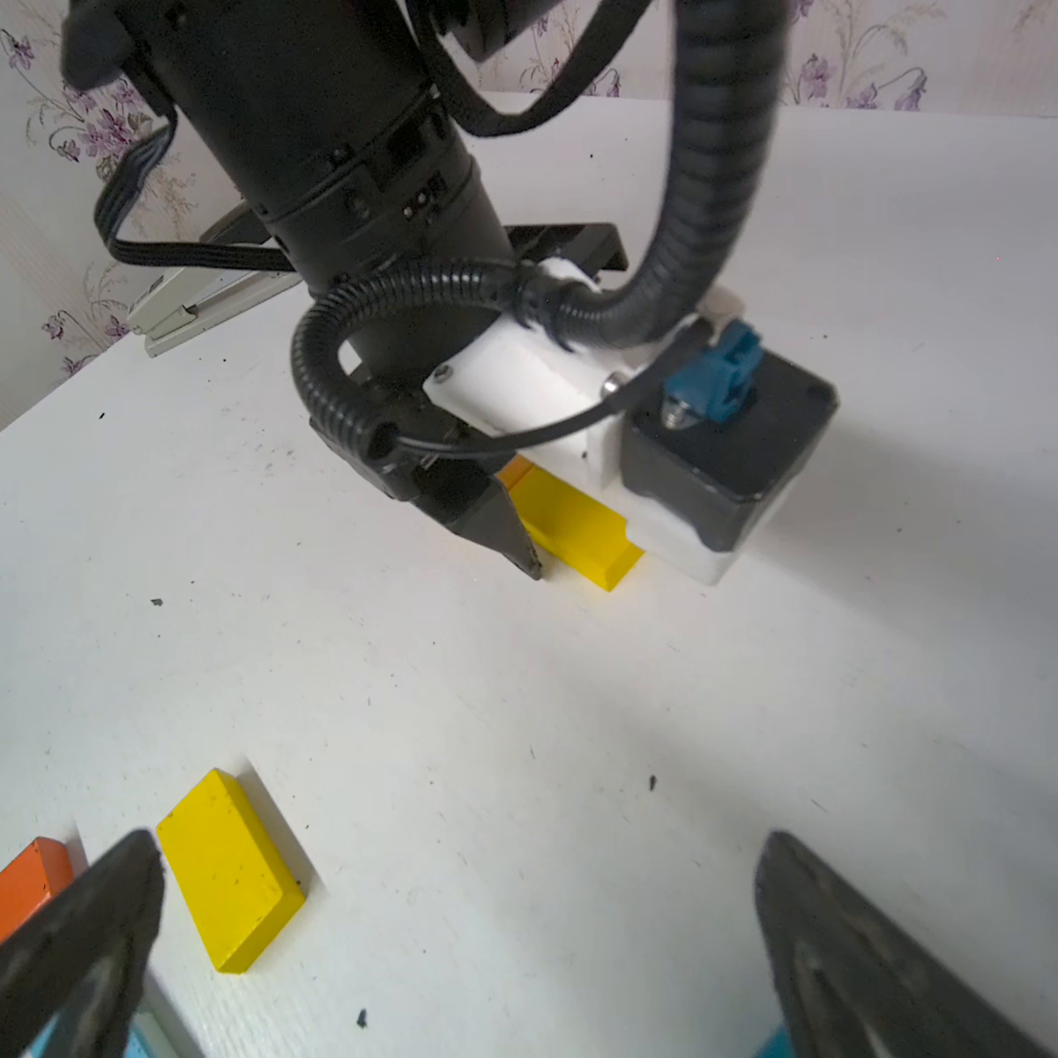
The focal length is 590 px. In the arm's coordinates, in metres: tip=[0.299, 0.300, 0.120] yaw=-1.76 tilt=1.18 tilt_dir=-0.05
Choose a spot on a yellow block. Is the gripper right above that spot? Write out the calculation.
Yellow block: pixel (232, 875)
Spot straight below the gripper: (564, 955)
Error right in the picture ≈ -0.112 m
Error up in the picture ≈ 0.022 m
Picture right, in the arm's axes = (cos(yaw), sin(yaw)) = (cos(-1.76), sin(-1.76)) = (-0.188, -0.982)
Picture up, in the arm's axes = (-sin(yaw), cos(yaw)) = (0.982, -0.188)
Move = error right × picture right + error up × picture up = -0.112 × (-0.188, -0.982) + 0.022 × (0.982, -0.188) = (0.043, 0.106) m
Target = tip + move = (0.299, 0.300) + (0.043, 0.106) = (0.342, 0.406) m
Length of the move = √(0.043² + 0.106²) = 0.114 m
Lined up (within 0.02 m)? 0.114 ≥ 0.02, so no
